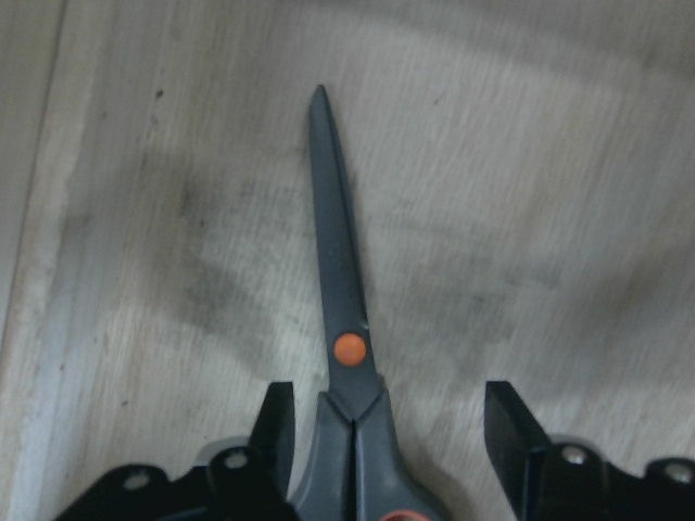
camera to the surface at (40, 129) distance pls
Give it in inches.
4.4
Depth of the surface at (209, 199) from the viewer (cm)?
15.0
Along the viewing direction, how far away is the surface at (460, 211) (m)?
0.148
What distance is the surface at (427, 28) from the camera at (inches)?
5.5
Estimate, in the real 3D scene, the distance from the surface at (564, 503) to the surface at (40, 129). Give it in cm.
13.0
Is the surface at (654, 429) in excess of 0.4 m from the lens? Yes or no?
no
